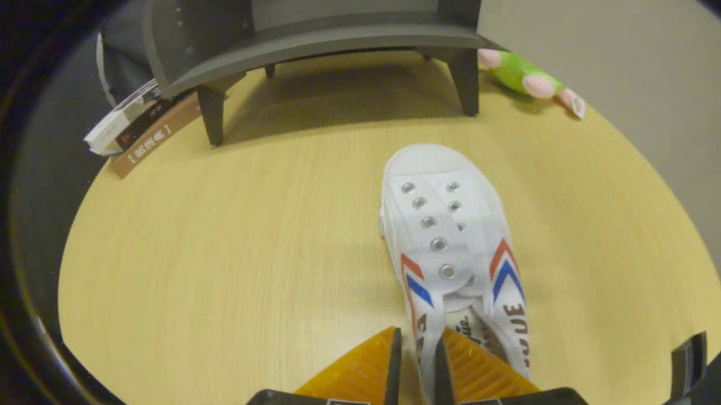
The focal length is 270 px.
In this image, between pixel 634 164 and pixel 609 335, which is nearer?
pixel 609 335

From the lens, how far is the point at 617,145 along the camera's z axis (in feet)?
0.954

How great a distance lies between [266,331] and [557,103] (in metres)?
0.567

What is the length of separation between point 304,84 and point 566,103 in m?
0.460

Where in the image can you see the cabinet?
(334, 29)

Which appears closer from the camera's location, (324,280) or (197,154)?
(324,280)

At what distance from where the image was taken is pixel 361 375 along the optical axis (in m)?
0.093

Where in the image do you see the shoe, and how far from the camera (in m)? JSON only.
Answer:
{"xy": [452, 254], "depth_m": 0.149}

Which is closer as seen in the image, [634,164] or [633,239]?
[633,239]

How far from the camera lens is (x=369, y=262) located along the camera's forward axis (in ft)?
0.661

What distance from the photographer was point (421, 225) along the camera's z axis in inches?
6.38

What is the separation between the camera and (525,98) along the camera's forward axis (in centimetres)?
38.4

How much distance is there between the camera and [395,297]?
0.179 metres

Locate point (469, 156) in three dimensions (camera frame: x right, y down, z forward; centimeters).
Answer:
(11.6, -6.0, 27.8)

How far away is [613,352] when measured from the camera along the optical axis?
0.349ft

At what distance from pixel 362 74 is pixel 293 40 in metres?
0.243

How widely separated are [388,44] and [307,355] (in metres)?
0.312

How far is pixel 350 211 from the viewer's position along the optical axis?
0.240 m

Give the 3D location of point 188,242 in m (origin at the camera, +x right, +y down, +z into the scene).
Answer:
(-0.179, 0.040, 0.239)
